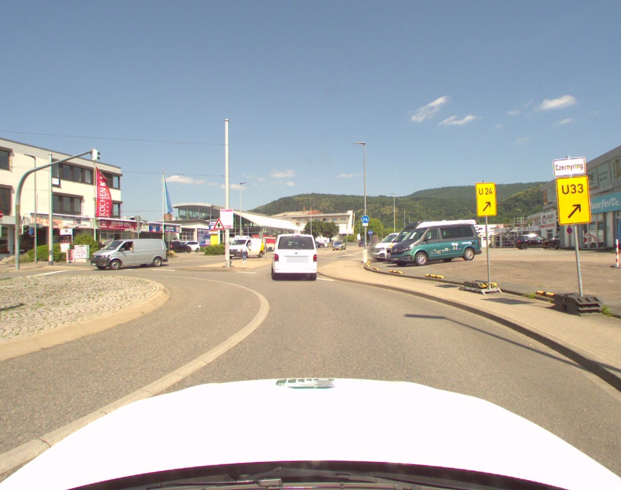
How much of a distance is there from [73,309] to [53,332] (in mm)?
1972

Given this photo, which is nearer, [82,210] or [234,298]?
[234,298]

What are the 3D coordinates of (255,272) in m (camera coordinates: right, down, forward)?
(-3.08, 1.51, 19.63)

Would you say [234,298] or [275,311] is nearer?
[275,311]

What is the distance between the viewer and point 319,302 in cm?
934

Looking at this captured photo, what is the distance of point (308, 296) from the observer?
1034 cm

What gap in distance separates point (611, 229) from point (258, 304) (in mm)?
31430

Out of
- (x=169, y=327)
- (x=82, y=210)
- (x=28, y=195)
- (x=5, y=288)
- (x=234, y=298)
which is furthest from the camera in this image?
(x=82, y=210)

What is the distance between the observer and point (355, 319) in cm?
723

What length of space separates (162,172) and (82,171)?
46.8 ft

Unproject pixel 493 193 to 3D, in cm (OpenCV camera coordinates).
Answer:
(494, -137, 990)

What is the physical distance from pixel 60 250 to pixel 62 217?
6159 mm

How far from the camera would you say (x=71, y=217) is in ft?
118

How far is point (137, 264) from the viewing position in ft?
76.9

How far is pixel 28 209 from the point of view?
3430 centimetres

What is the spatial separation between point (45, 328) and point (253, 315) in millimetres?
3455

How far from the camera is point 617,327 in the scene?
5894 millimetres

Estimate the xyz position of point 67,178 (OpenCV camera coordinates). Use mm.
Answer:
(-29111, -7898, 42000)

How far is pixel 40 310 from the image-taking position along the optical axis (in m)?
6.96

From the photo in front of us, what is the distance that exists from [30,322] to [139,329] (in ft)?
5.88

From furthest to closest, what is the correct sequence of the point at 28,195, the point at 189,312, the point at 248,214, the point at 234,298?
the point at 248,214 > the point at 28,195 > the point at 234,298 > the point at 189,312

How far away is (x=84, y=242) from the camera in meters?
29.4

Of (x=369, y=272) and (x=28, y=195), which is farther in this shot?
(x=28, y=195)
